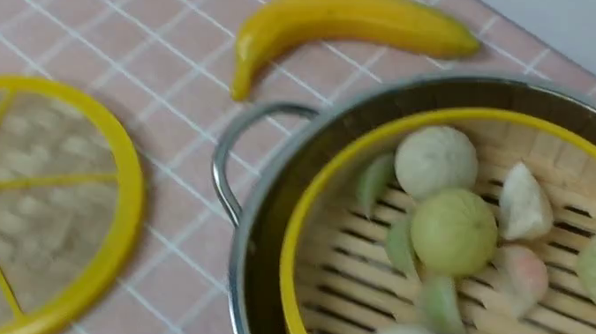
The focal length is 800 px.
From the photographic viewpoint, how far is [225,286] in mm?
511

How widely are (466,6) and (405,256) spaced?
24.3cm

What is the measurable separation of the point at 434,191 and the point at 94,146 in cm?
23.3

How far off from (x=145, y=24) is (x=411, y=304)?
31.8 cm

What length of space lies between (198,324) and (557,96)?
0.863 feet

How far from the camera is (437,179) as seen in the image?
1.574 ft

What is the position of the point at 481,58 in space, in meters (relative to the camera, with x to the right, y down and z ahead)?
(0.138, -0.081, 0.603)

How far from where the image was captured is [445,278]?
0.462 metres

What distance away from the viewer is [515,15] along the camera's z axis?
601 millimetres

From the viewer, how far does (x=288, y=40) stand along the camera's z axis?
1.966 feet

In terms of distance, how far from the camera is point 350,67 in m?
0.601

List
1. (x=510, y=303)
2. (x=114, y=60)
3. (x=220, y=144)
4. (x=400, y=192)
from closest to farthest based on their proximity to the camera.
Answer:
(x=510, y=303) < (x=400, y=192) < (x=220, y=144) < (x=114, y=60)

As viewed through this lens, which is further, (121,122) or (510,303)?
(121,122)

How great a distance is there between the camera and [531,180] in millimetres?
472

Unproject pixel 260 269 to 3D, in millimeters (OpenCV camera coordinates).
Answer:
(-22, 59, 458)

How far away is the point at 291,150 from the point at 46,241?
0.560 ft

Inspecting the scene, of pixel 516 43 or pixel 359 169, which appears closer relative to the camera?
pixel 359 169

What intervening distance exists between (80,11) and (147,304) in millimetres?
267

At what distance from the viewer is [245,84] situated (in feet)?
1.931

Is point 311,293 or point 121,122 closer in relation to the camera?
point 311,293

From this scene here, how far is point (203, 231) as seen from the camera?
0.534 m

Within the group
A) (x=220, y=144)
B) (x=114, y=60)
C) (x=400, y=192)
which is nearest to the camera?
(x=400, y=192)

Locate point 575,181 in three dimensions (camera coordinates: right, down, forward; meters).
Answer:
(0.170, 0.009, 0.486)
